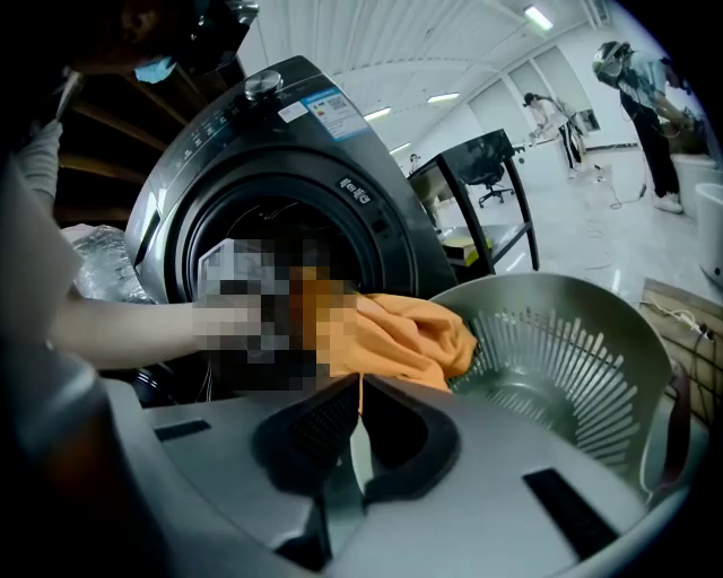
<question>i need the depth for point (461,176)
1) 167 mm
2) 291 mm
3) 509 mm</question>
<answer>3) 509 mm</answer>
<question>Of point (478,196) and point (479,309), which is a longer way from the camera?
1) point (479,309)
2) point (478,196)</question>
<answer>2) point (478,196)</answer>
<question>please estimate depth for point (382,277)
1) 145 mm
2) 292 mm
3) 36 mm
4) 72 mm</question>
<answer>2) 292 mm</answer>
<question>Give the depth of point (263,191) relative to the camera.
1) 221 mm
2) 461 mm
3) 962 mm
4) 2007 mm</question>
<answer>1) 221 mm</answer>
